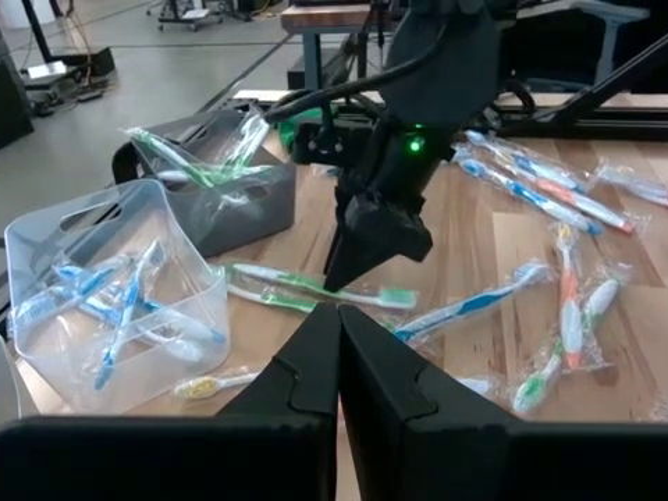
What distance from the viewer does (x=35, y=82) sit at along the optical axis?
3.431 meters

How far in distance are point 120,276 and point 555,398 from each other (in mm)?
368

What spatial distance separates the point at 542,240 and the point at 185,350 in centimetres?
35.0

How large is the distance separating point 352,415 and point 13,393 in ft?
0.963

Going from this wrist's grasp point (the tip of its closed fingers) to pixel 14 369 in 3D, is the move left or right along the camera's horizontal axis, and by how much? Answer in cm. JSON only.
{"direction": "left", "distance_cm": 19.9}

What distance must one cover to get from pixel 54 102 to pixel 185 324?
158.94 inches

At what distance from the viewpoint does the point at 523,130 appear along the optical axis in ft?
2.114

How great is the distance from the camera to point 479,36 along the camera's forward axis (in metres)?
0.246

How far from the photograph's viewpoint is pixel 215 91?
11.828 feet

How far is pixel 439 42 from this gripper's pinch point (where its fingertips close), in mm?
198

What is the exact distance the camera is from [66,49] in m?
4.010

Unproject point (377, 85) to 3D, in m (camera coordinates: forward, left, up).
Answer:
(0.261, -0.025, 0.094)

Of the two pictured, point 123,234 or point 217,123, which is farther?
point 217,123

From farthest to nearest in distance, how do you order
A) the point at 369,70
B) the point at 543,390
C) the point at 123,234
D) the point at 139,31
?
the point at 139,31 → the point at 369,70 → the point at 123,234 → the point at 543,390

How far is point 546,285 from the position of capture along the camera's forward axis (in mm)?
405

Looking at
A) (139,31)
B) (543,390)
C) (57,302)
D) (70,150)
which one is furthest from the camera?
(139,31)

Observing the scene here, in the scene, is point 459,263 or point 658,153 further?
point 658,153

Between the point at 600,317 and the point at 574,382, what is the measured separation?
0.240ft

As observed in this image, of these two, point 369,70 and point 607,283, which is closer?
point 607,283

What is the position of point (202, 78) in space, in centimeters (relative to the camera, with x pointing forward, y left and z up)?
(386.7, 115.4, 150.5)

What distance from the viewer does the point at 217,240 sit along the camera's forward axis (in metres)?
0.453

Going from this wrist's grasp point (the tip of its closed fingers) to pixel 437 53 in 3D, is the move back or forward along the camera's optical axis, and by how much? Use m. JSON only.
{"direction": "forward", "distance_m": 0.141}

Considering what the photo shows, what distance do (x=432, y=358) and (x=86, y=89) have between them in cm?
433.3

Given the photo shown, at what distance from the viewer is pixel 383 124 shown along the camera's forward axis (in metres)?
0.323

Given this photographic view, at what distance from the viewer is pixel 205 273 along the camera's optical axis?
358mm

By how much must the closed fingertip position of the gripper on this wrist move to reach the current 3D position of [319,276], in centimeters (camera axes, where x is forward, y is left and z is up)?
(31.8, 1.5, -0.4)

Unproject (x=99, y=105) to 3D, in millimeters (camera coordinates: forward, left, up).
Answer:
(3487, 1894, 1176)
